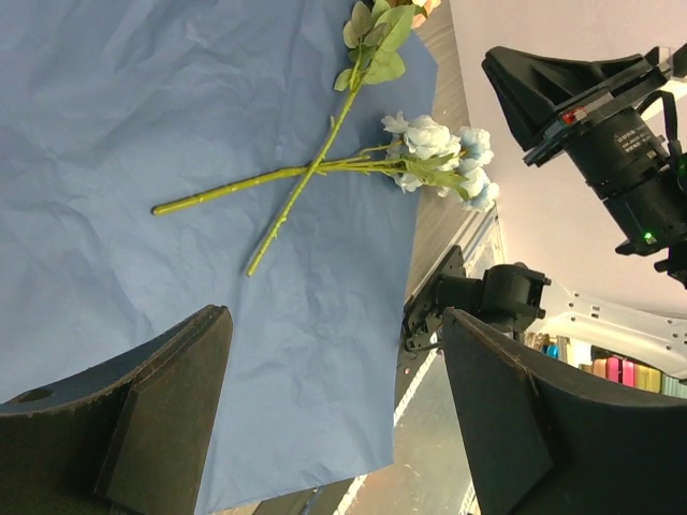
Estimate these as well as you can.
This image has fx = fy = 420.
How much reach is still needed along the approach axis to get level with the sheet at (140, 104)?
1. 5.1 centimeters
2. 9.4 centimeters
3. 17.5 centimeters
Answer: 3.
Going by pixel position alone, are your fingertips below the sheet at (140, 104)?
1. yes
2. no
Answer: 1.
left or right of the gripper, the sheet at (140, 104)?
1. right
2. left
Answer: 2.
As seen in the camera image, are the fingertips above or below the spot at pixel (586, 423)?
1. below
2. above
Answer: 2.
